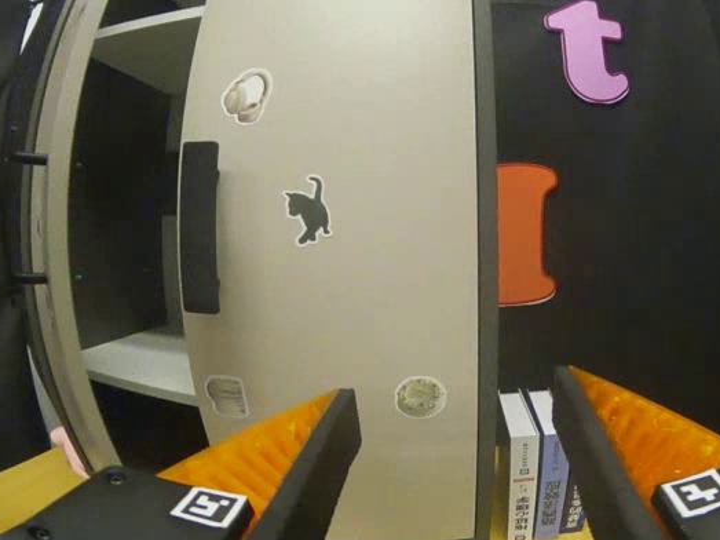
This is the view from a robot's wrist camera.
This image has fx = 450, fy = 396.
- What depth does the camera see pixel <511, 382> at?
[A] 60 cm
[B] 84 cm
- B
- What is the distance between the camera and pixel <572, 208>?
[A] 133 cm
[B] 78 cm
[C] 394 cm
[D] 229 cm
- B
- Please tell me the depth of pixel <471, 451> as seen from the camera.
[A] 64 cm
[B] 113 cm
[C] 36 cm
- C
- Which is the closer of the two, pixel <591, 167> or pixel <390, 157>?
[A] pixel <591, 167>
[B] pixel <390, 157>
- B
